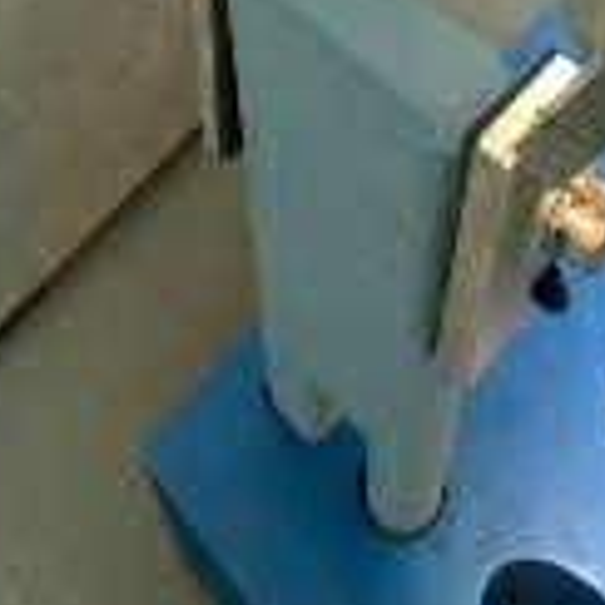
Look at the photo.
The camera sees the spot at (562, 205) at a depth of 12 centimeters.
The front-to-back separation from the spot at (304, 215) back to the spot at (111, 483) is 12 centimeters.
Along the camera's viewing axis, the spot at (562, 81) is 11 centimeters out.
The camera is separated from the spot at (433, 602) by 18 centimeters.
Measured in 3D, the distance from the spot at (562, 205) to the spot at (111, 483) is 19 centimeters.
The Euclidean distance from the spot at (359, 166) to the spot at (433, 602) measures 9 centimeters.
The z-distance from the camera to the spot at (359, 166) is 13 centimeters.
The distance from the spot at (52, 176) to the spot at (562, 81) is 23 centimeters.
